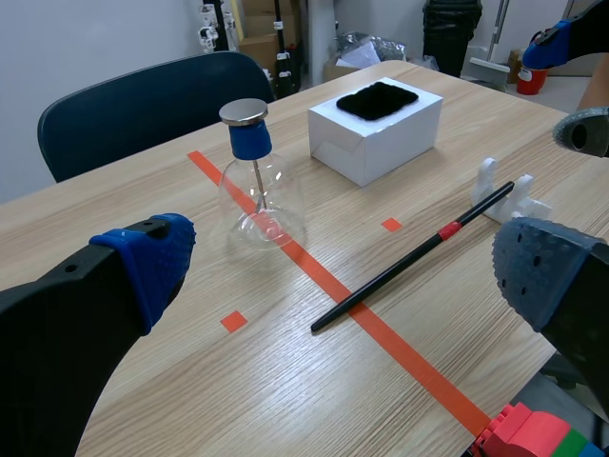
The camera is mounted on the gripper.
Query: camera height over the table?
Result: 31 centimeters
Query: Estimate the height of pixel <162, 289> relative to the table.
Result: 23 centimeters
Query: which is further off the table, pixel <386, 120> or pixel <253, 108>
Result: pixel <253, 108>
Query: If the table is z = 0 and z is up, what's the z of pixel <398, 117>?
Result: 8 centimeters
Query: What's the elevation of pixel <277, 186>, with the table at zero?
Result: 8 centimeters
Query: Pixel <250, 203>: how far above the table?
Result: 7 centimeters
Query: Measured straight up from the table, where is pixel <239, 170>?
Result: 9 centimeters
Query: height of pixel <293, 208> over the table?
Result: 4 centimeters
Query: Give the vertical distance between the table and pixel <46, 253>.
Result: 0 centimeters
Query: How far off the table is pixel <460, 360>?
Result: 0 centimeters
